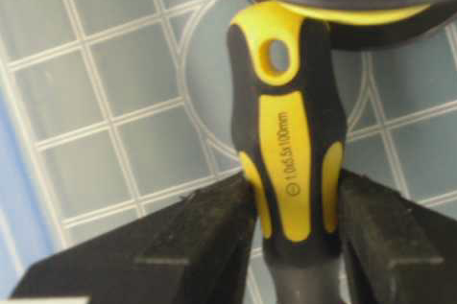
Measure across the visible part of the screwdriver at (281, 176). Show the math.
Physical span ≈ 1.9 cm
Edge pixels: (247, 178), (338, 174)
Span in pixels = sqrt((338 - 247)^2 + (178 - 174)^2) = 91 px
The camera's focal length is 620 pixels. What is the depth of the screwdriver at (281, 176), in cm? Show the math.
Depth = focal length * physical span / span in pixels = 620 * 1.9 / 91 = 12.9 cm
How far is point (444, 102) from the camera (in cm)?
17.4
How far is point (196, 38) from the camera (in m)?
0.176
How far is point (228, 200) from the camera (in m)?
0.122
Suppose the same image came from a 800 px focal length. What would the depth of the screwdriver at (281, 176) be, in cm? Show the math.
Depth = focal length * physical span / span in pixels = 800 * 1.9 / 91 = 16.7 cm
